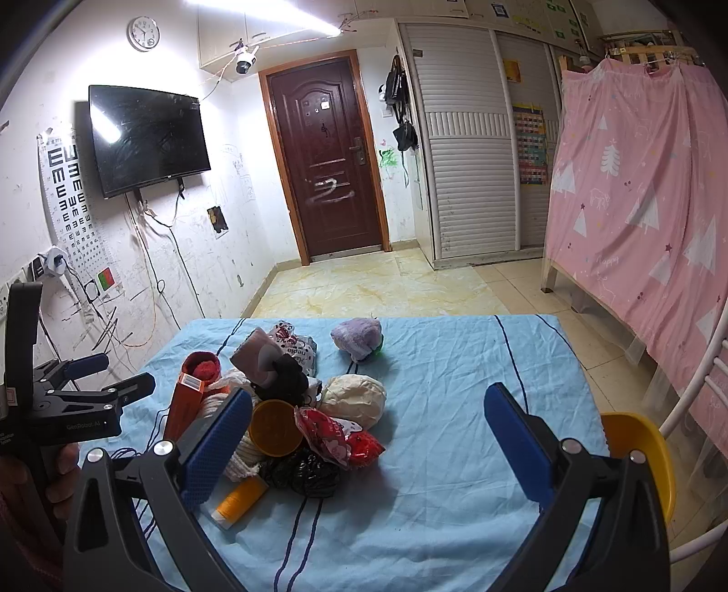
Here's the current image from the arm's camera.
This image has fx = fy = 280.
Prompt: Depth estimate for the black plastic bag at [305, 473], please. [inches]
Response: about 6.5 in

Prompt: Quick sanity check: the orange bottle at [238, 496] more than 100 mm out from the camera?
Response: yes

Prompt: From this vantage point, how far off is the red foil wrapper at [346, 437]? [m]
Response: about 0.170 m

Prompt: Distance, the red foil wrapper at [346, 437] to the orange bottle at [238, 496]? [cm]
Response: about 9.7 cm

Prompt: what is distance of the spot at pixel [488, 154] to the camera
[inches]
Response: about 66.0 in

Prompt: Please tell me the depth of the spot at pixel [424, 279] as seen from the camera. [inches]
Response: about 80.7 in

